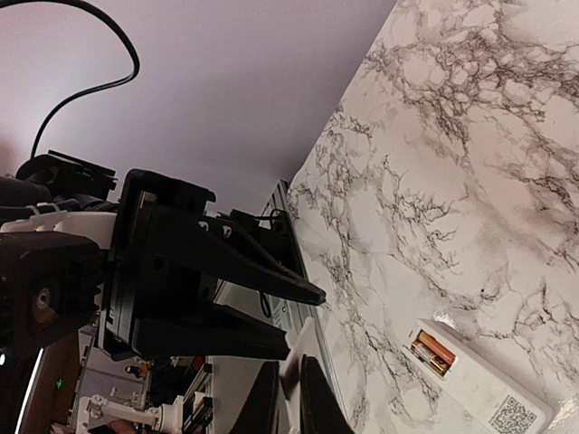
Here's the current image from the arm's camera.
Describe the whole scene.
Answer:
A black robot gripper reaches in from the left over a white marble-patterned surface with dark veins. A white device with an open compartment holding batteries and a printed square code lies near the lower right. A plain pale wall, a black cable and some dark clutter are visible on the left side.
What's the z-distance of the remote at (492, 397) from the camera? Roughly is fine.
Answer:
about 155 mm
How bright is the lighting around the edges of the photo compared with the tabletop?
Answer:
Dimmer, with dark shadowy areas
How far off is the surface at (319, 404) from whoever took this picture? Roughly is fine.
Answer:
about 66 mm
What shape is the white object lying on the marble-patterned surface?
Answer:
It is a long, narrow rectangle with rounded corners.
